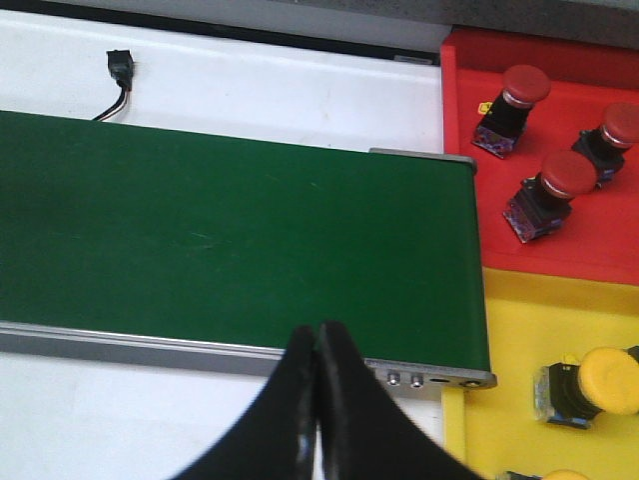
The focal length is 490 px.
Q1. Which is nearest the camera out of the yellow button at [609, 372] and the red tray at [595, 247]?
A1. yellow button

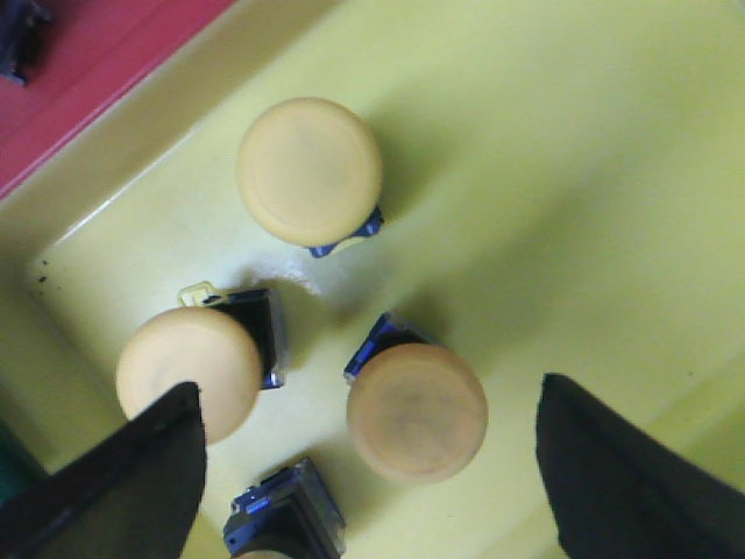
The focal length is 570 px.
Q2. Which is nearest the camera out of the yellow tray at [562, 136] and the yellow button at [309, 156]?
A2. yellow button

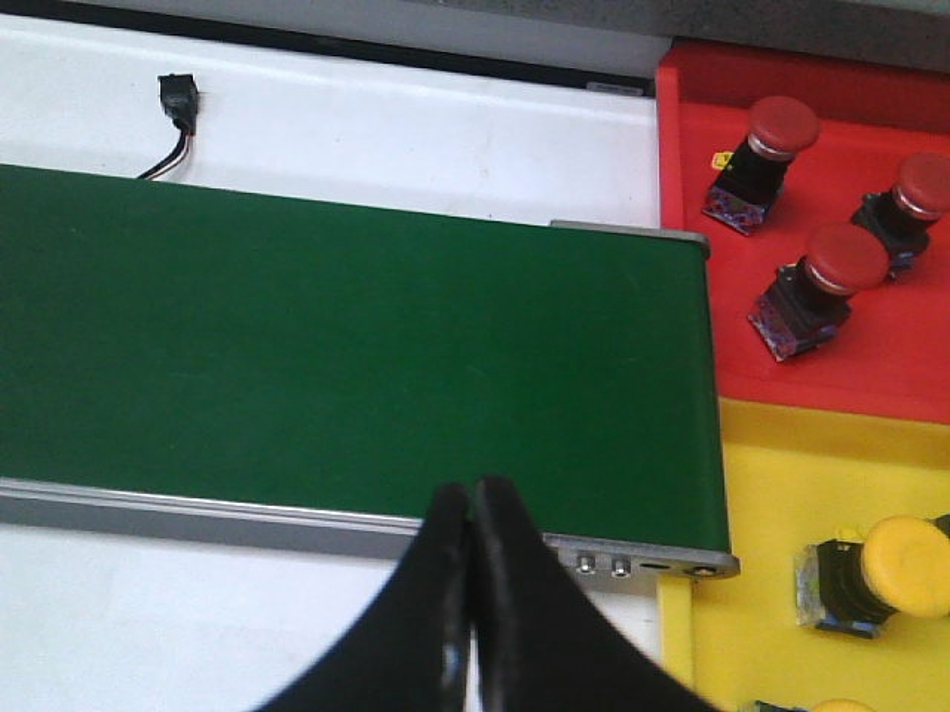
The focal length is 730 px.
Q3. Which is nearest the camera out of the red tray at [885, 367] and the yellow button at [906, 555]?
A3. yellow button

